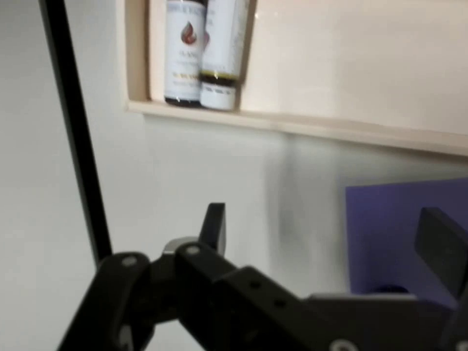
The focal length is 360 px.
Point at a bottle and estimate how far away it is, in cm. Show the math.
Location: (179, 48)
Opposite edges: (165, 52), (202, 53)
Span in pixels = sqrt((202 - 165)^2 + (53 - 52)^2) = 37 px
True span: about 2.3 cm
Distance from the camera = focal length * true span / span in pixels = 360 * 2.3 / 37 = 22.4 cm
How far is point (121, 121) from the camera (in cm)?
26.1
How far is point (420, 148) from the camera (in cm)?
22.3
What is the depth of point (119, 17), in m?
0.218
